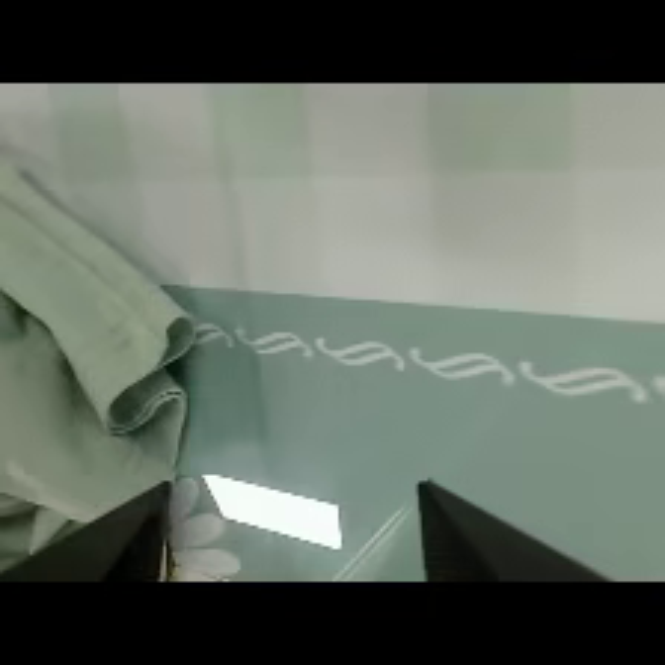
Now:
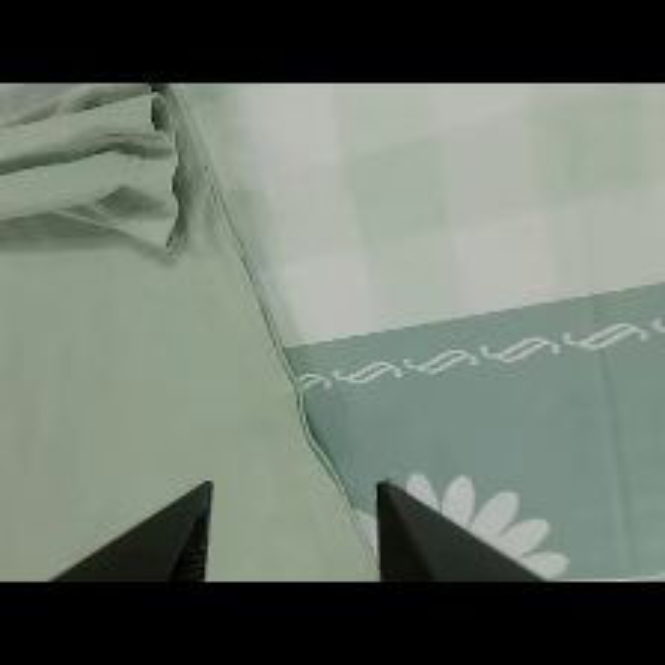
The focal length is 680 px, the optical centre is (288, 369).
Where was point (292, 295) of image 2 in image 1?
out of view
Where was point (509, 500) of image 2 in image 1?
out of view
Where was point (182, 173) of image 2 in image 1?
out of view
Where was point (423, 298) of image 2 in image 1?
out of view
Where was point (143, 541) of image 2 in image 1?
on the gripper
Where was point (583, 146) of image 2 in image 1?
out of view
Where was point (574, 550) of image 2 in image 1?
out of view
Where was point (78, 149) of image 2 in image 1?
out of view
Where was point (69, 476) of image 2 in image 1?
[295, 436]
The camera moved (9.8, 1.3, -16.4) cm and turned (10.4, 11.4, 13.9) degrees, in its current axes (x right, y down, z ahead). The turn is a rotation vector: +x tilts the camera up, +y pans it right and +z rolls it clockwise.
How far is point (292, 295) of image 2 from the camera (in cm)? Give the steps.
In image 1: out of view, so can't triangulate
Estimated depth ≈ 34.2 cm
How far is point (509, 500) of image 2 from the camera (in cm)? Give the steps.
In image 1: out of view, so can't triangulate
Estimated depth ≈ 34.1 cm
